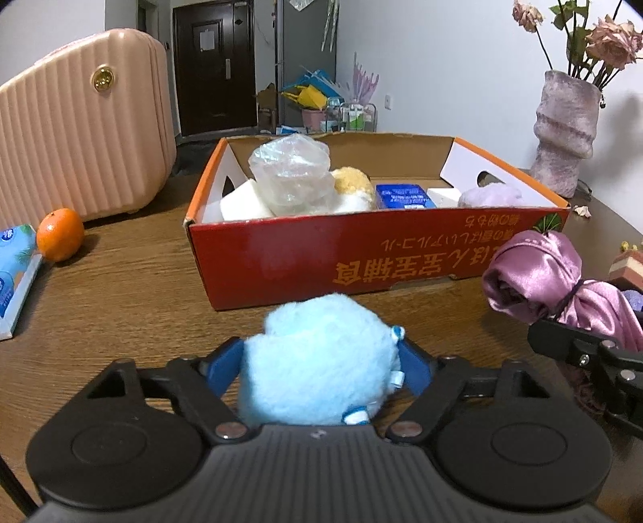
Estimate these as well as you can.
Operator: Find the depth of the red box near column 362, row 250. Roughly is fine. Say it as you would aloud.
Robot: Nineteen centimetres
Operator: Distance of the spot at pixel column 455, row 245 from the lens? Roughly is fine. Say it as you would aloud.
Robot: Twenty centimetres
Operator: Not the pixel distance, the real one: how far is the spot at pixel column 125, row 125 from the red box near column 362, row 250? Roughly is fine. Say it as you would aloud.
Robot: Twenty-eight centimetres
Operator: At what distance from the camera does the spot at pixel column 79, row 240 appear? Roughly is fine. Say it as you would aloud.
Robot: Twenty-five centimetres
Operator: How much farther into the scene does the spot at pixel column 125, row 125 lie than the spot at pixel column 91, row 389? Roughly is fine. Say it as you would aloud.
Robot: Eighteen centimetres
